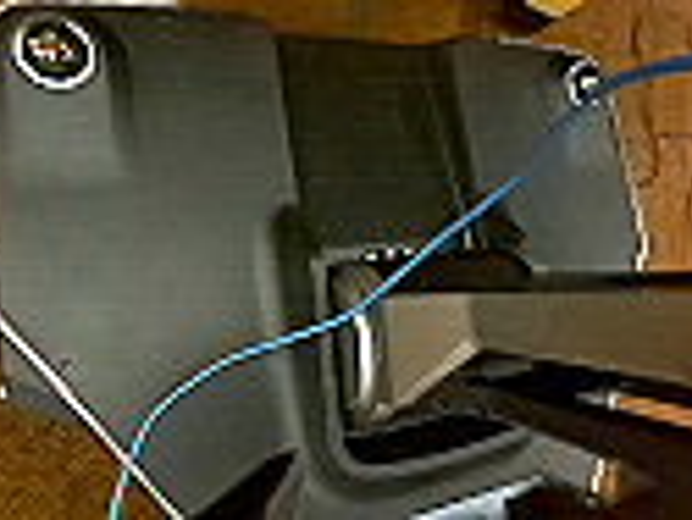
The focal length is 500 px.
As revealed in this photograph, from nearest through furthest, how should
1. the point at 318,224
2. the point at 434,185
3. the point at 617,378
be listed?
the point at 617,378
the point at 318,224
the point at 434,185

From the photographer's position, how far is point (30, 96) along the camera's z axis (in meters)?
0.382

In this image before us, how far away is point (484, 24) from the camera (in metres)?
0.882

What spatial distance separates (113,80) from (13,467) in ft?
1.651

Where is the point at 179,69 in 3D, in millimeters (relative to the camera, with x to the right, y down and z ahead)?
(-137, -158, 425)

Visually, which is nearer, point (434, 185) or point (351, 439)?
point (351, 439)

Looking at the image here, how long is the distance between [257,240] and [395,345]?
0.156m

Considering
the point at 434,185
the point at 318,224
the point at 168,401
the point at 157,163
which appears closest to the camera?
the point at 168,401

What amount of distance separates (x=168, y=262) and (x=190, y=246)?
0.021 m

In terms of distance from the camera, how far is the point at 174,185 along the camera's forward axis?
0.408 m

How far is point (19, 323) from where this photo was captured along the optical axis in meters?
0.362

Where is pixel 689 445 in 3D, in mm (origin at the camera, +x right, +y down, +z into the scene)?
(120, 65, 168)

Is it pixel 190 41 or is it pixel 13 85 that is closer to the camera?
pixel 13 85

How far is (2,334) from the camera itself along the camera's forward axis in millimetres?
361

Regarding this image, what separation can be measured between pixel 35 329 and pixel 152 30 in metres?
0.251

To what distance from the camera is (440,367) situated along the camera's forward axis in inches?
11.54

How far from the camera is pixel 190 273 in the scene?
398 mm

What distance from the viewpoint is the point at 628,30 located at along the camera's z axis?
102.8 cm

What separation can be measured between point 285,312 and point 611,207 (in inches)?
16.16

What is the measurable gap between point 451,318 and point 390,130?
0.292 m

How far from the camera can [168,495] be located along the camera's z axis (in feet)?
1.206

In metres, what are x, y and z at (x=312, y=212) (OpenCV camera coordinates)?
(-0.030, -0.043, 0.464)
